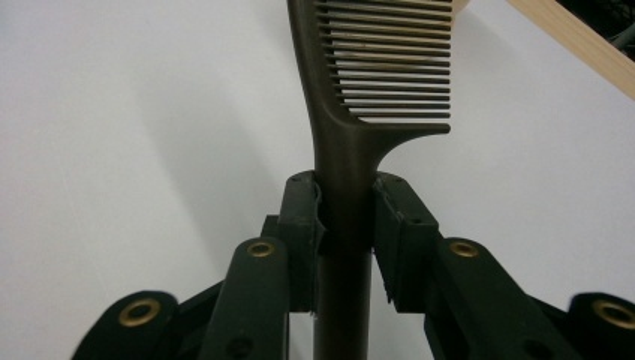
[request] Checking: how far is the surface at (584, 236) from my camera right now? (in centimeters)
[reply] About 19.4 cm.
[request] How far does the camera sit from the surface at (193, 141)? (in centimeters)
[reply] Estimated at 19.2 cm.
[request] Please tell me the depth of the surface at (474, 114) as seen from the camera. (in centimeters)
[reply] About 22.9 cm.
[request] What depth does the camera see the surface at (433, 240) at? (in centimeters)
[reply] Close to 7.1 cm.
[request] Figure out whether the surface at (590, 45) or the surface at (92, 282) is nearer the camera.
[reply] I'd say the surface at (92, 282).
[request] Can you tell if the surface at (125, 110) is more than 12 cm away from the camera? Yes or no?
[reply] yes
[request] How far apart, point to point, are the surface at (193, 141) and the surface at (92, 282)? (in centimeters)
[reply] About 8.8 cm.
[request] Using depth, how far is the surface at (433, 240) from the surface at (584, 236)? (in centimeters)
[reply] roughly 18.4 cm
